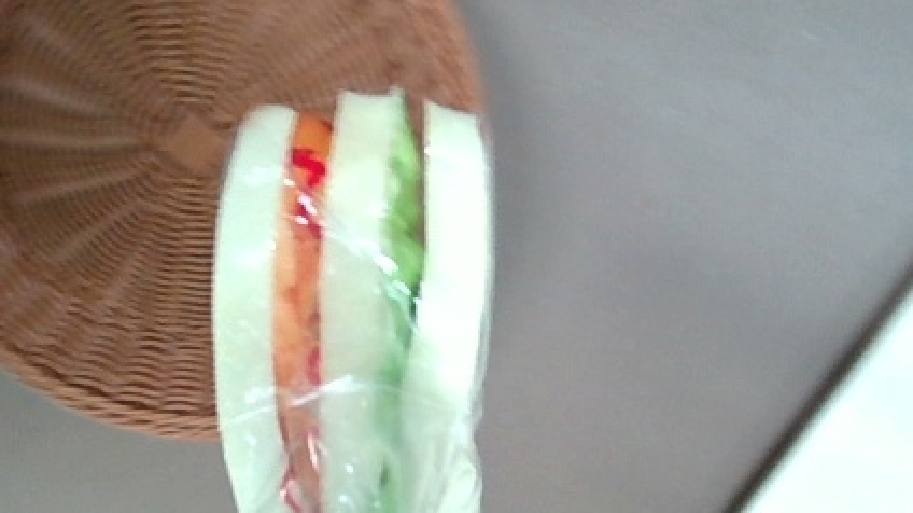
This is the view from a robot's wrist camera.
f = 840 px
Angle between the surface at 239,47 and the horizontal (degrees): 2
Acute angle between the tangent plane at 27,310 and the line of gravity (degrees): 33
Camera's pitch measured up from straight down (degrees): 17
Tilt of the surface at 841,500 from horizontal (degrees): 1
